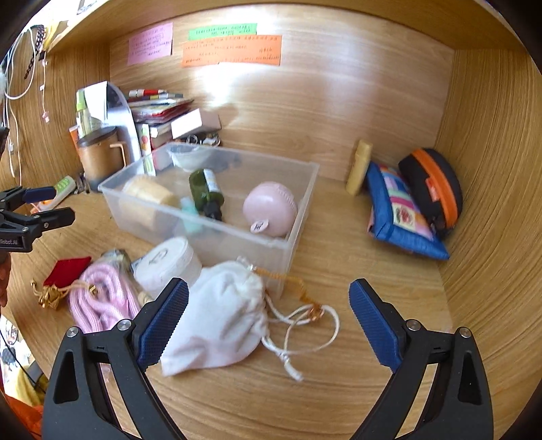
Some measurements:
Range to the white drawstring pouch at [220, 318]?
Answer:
The camera is 13.2 cm from the white drawstring pouch at [220, 318].
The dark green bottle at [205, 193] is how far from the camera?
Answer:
The camera is 25.8 cm from the dark green bottle at [205, 193].
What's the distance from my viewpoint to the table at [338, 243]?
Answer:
It's roughly 26.7 cm from the lens.
